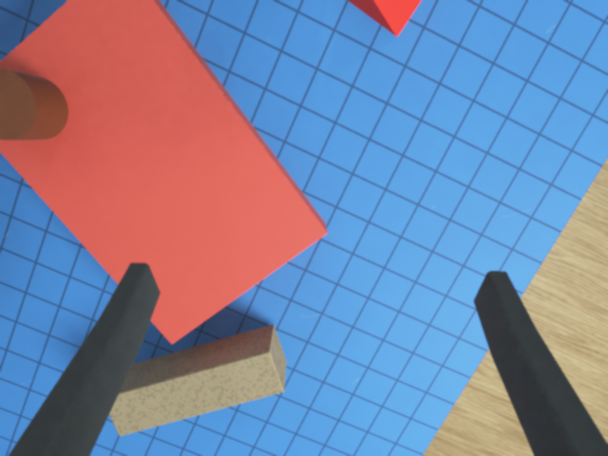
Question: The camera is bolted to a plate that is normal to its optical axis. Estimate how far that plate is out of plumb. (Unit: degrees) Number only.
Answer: 77

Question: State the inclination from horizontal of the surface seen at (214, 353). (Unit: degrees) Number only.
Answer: 90

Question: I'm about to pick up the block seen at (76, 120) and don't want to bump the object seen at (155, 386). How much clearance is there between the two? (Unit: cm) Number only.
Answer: 1.8

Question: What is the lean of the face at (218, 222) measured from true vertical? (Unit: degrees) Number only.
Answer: 90

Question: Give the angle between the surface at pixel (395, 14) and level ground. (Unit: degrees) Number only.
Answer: 49

